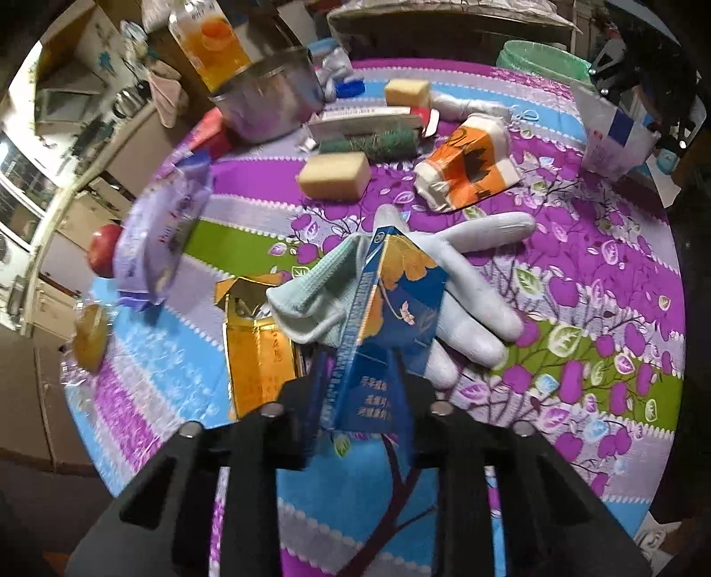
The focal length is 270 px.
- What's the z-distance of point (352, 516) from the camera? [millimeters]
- Its depth is about 126 mm.
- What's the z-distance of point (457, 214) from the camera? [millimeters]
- Its depth is about 189 mm.
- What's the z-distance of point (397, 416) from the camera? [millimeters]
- Its depth is about 86 mm.
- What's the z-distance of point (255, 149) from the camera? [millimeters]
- Its depth is about 299 mm.
